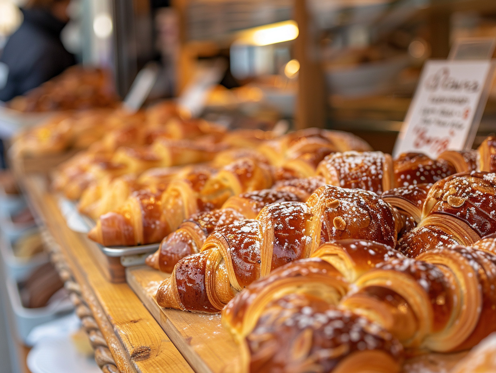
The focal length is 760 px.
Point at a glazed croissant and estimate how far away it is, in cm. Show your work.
Location: (275, 244)
Endpoints: (156, 296), (382, 201)
Size in pixels = sqrt((382 - 156)^2 + (296 - 201)^2) = 245 px
True size: about 13.7 cm
Distance = focal length * true size / size in pixels = 760 * 13.7 / 245 = 42.5 cm
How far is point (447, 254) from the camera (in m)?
0.383
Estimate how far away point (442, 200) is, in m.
0.426
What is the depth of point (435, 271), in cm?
37.7
